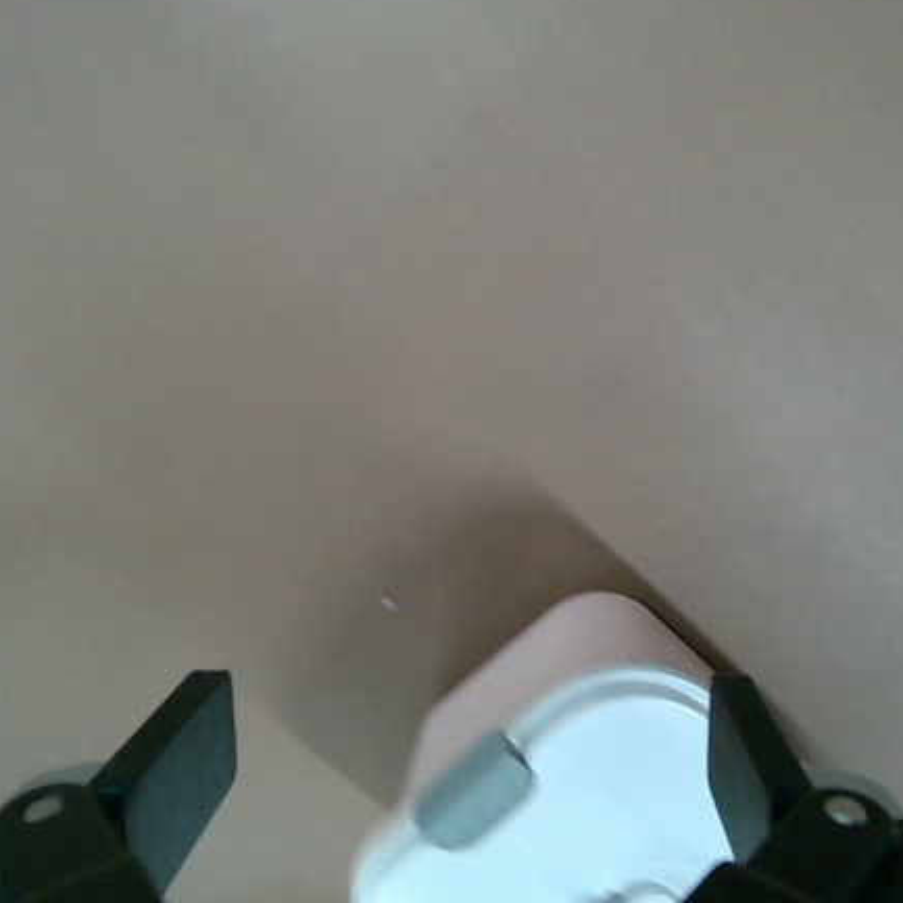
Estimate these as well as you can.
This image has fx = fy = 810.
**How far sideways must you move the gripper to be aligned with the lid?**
right 4.0 centimetres

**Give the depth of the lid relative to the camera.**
40.0 centimetres

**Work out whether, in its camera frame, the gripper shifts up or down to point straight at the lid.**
down

